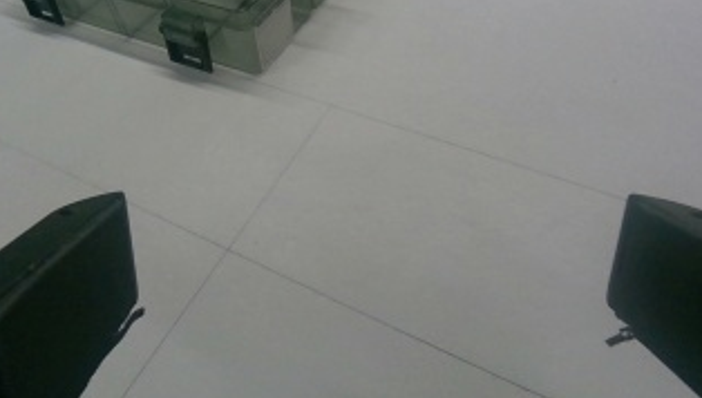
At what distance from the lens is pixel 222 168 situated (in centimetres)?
22.6

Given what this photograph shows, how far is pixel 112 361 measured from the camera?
0.176 metres

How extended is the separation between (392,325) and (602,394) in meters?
0.073

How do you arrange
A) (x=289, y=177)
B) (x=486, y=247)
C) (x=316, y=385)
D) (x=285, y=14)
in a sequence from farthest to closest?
(x=285, y=14) > (x=289, y=177) > (x=486, y=247) > (x=316, y=385)

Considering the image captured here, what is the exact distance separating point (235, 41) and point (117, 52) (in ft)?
0.291

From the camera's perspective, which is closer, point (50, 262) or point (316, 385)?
point (50, 262)

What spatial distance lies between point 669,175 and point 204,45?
227mm

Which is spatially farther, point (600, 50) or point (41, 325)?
point (600, 50)

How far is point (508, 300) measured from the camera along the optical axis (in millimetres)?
188

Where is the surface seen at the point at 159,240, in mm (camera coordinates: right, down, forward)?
(-82, 18, 205)

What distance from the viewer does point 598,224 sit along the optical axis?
0.206m

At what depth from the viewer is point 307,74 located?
0.261 metres

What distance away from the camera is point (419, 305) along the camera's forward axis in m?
0.187

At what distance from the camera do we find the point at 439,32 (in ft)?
0.917

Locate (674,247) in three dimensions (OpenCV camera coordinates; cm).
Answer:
(5.2, 0.8, 8.1)

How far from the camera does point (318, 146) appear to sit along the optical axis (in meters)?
0.233

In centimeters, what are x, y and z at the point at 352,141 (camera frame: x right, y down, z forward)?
(0.0, -2.8, 23.4)

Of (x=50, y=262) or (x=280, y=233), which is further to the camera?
(x=280, y=233)

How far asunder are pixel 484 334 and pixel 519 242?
0.043m

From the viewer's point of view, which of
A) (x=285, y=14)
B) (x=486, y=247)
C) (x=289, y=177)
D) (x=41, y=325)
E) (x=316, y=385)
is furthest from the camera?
(x=285, y=14)

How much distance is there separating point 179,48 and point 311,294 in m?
0.153

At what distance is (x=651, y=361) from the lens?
0.175 m

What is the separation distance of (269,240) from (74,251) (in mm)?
135
